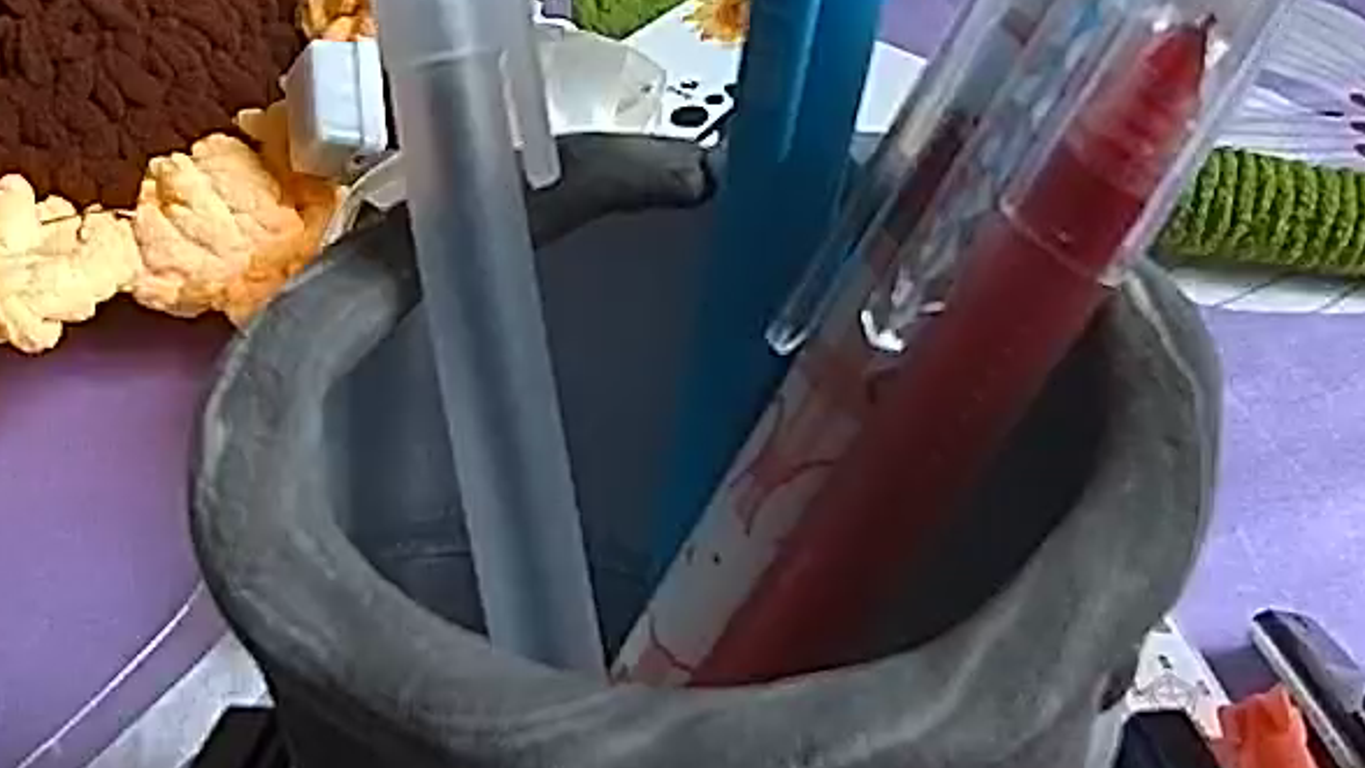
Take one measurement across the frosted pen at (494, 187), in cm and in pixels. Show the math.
Actual size ~ 1.0 cm
Edges: (407, 200), (556, 179)
Size in pixels = sqrt((556 - 407)**2 + (200 - 179)**2) = 150 px
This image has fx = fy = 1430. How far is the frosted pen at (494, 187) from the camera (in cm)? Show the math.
Depth = focal length * actual size / size in pixels = 1430 * 1.0 / 150 = 9.5 cm
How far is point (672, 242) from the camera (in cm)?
11.7
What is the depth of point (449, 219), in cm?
9.5
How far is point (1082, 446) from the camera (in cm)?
9.5
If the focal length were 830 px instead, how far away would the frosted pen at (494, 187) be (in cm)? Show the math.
Depth = focal length * actual size / size in pixels = 830 * 1.0 / 150 = 5.5 cm
